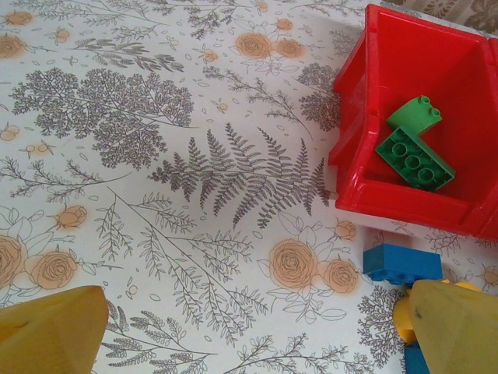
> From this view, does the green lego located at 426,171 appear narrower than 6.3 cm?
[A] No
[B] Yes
B
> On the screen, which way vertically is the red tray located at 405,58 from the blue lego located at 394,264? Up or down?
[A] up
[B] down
A
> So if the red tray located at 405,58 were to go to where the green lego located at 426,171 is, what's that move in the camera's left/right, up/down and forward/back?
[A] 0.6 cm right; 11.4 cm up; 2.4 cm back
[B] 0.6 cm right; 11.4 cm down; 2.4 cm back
B
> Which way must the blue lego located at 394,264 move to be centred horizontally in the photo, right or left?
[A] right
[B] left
B
